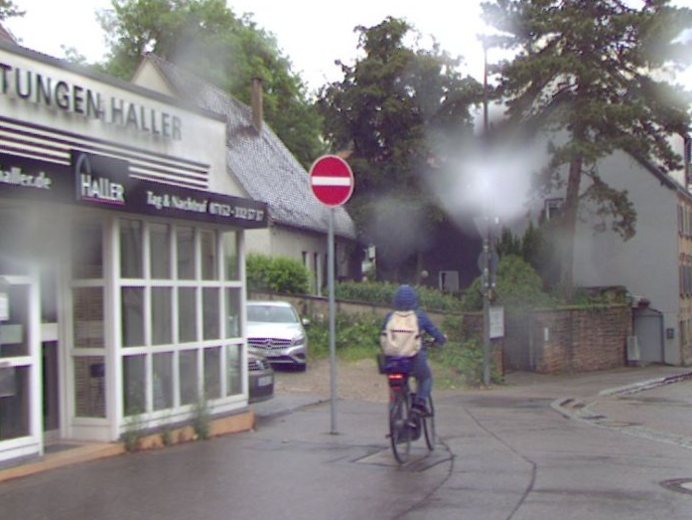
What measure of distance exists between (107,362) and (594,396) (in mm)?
13114

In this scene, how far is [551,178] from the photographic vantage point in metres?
34.0

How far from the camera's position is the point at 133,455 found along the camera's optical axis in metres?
9.26

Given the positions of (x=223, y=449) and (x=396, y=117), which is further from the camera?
(x=396, y=117)

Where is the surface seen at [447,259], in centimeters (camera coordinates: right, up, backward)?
(434, 2, -4338)

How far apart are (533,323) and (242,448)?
69.0 ft

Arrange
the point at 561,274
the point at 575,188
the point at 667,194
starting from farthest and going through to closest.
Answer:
the point at 667,194 → the point at 561,274 → the point at 575,188

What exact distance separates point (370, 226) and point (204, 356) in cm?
2743

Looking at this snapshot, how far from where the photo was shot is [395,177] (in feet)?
125

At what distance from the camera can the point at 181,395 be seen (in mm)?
11620

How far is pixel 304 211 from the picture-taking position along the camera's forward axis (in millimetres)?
40594

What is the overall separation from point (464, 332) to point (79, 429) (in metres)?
16.6

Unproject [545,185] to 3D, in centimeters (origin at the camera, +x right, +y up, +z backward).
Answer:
(680, 245, -3442)

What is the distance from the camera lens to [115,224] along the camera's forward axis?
10887 millimetres

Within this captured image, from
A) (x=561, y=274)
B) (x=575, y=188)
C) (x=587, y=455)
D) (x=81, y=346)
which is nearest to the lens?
(x=587, y=455)

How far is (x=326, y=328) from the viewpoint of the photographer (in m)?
26.3

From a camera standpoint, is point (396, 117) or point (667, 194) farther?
point (667, 194)

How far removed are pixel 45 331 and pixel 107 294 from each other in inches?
27.4

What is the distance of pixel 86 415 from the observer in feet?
33.6

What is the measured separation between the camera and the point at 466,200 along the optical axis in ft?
142

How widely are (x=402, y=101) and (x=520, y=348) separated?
35.1ft

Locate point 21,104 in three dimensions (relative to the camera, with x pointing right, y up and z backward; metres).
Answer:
(-3.01, 1.38, -9.01)

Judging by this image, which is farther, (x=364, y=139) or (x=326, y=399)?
(x=364, y=139)
